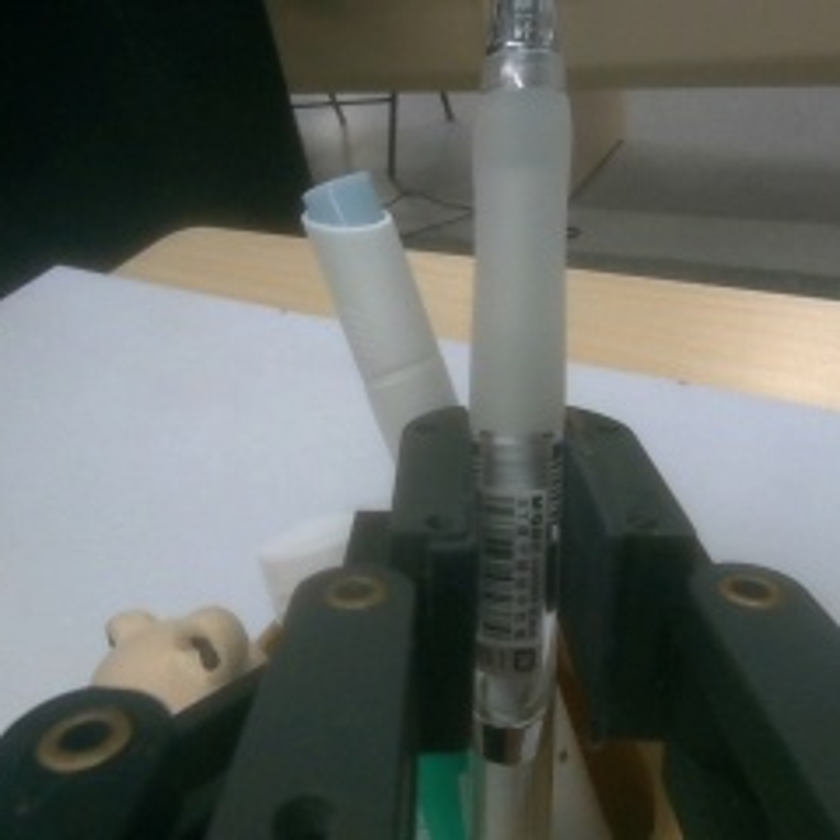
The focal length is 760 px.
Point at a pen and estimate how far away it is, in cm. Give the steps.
Position in the image: (519, 166)
Endpoints: (473, 417), (561, 418)
Apparent span = sqrt((561 - 473)^2 + (418 - 417)^2) = 88 px
Real span ≈ 1.1 cm
Depth = focal length * real span / apparent span = 760 * 1.1 / 88 = 9.5 cm
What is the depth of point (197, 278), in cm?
46.8
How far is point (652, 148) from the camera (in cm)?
204.7
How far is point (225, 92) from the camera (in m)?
1.069
